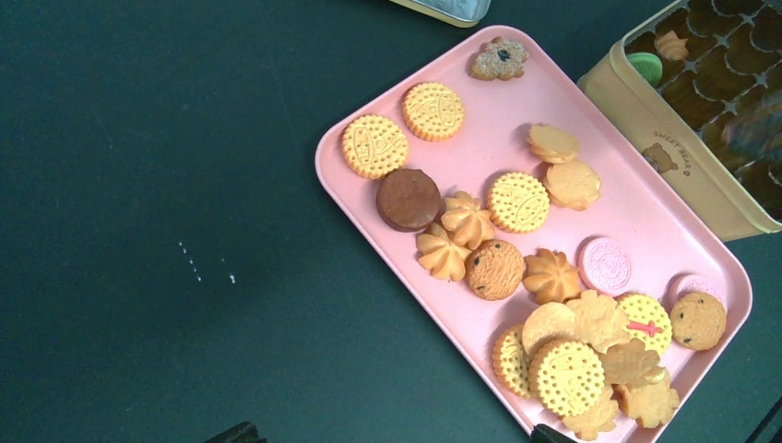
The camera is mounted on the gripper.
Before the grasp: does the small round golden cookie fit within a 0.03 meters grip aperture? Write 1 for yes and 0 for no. 0
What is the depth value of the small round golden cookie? Roughly 0.294 meters.
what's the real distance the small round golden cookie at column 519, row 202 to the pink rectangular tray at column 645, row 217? Roughly 0.114 meters.
